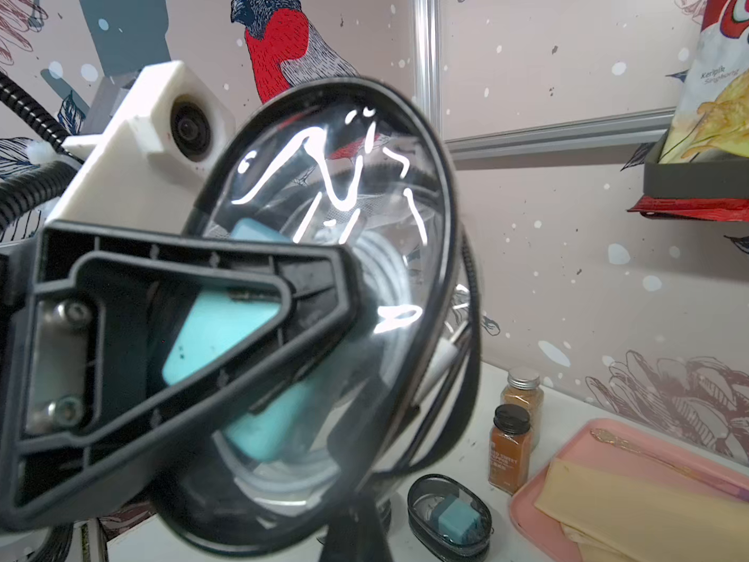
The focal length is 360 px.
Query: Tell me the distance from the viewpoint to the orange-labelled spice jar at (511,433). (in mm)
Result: Approximately 450mm.
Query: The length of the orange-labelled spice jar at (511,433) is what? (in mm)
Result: I'd say 111mm.
